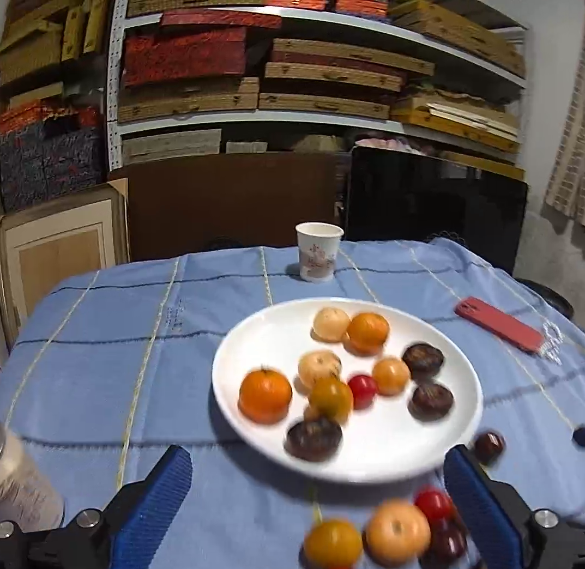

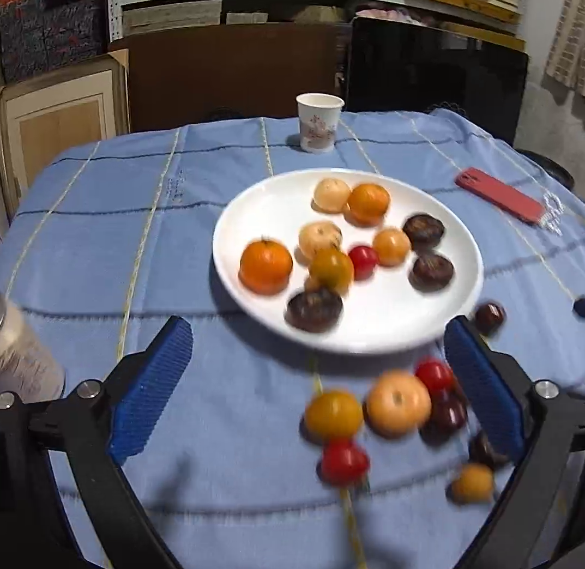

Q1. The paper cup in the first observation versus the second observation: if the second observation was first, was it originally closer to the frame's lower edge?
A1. no

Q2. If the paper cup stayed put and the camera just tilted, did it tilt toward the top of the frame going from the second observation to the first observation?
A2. yes

